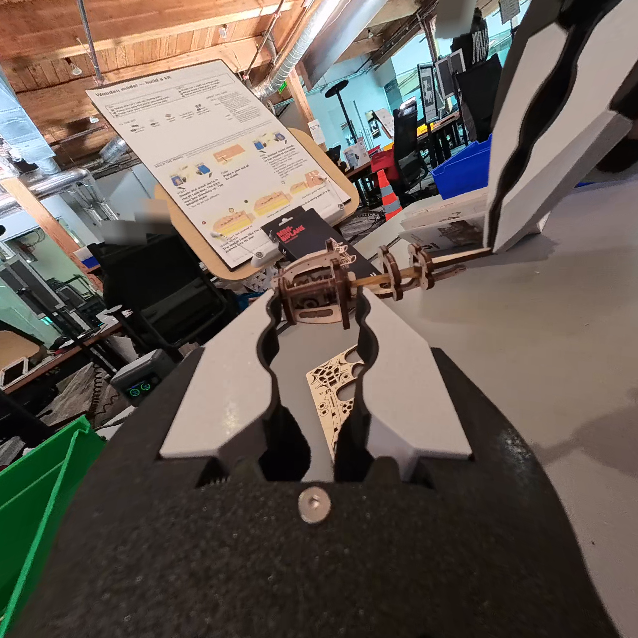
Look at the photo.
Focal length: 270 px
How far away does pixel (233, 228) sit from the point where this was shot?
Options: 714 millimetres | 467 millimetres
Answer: 467 millimetres
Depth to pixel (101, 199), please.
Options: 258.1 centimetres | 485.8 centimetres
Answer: 485.8 centimetres
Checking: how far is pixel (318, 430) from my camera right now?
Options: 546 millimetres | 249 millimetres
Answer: 249 millimetres
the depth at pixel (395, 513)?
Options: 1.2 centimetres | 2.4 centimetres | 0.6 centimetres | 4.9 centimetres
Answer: 4.9 centimetres
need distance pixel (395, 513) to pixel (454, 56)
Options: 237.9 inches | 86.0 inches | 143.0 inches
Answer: 143.0 inches
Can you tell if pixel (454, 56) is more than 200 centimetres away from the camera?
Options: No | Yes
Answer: Yes
